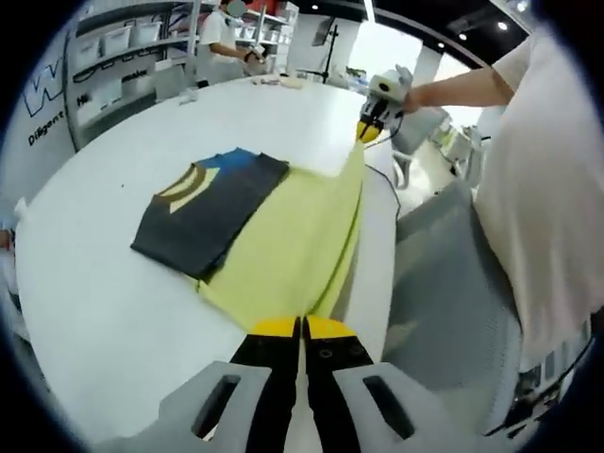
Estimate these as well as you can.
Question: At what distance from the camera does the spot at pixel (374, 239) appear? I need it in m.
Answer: 0.355 m

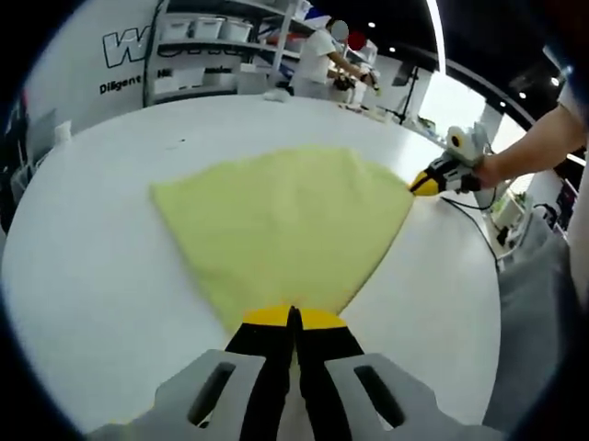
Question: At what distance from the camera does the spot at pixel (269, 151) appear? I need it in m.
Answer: 0.307 m

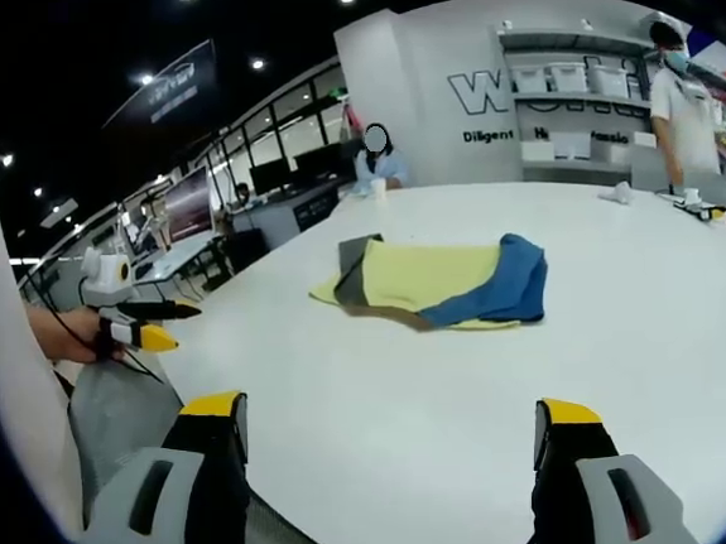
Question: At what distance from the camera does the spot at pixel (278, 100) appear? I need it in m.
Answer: 3.822 m

